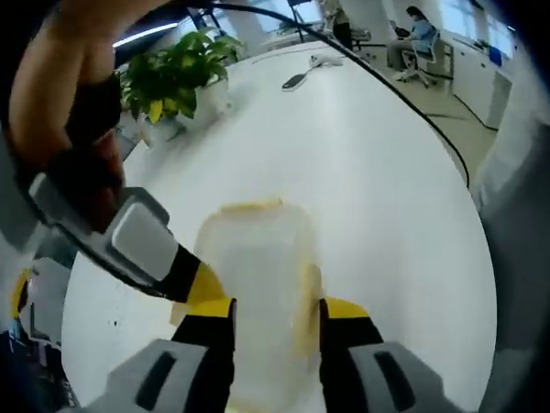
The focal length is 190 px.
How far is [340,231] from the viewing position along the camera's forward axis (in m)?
0.205

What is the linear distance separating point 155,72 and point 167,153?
0.881 ft

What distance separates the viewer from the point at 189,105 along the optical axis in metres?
0.405

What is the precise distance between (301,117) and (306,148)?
109 millimetres

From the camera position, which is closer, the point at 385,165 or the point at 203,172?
the point at 385,165

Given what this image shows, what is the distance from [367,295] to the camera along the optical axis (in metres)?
0.157

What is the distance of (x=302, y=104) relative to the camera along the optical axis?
40.5cm

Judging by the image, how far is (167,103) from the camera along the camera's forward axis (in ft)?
1.200

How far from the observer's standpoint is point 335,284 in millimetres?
175

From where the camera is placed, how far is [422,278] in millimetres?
141

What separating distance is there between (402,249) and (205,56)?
568 millimetres

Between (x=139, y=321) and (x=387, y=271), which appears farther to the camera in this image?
(x=139, y=321)

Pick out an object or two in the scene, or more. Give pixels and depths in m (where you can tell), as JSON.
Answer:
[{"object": "potted plant", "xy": [177, 73], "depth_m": 0.345}, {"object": "white table", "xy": [373, 184], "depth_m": 0.224}, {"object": "black cable", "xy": [428, 120]}, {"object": "yellow latch", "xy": [253, 205]}, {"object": "clear plastic container", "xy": [258, 249]}]

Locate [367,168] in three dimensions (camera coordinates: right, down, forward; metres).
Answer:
(0.127, -0.053, 0.242)

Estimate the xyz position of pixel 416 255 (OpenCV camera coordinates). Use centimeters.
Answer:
(14.7, 5.1, 15.6)

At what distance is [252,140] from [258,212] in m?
0.239

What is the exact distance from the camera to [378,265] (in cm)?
16.9
